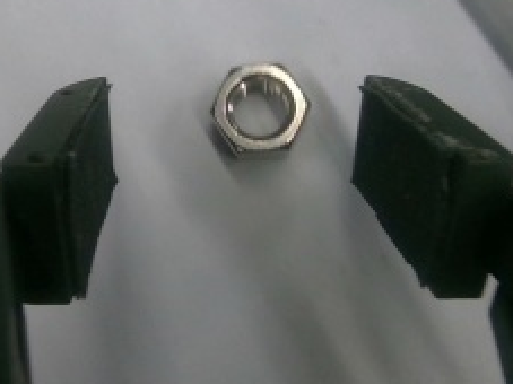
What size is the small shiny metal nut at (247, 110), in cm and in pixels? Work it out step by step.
Physical span ≈ 2.2 cm
Edge pixels: (213, 110), (306, 110)
Apparent span = 306 − 213 = 93 px
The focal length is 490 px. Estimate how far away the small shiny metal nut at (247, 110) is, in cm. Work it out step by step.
Distance = focal length × physical span / apparent span = 490 × 2.2 / 93 = 11.6 cm
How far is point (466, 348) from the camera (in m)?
0.109
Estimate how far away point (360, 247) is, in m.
0.115
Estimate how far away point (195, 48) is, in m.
0.128
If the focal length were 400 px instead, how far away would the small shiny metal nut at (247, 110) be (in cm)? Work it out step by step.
Distance = focal length × physical span / apparent span = 400 × 2.2 / 93 = 9.5 cm
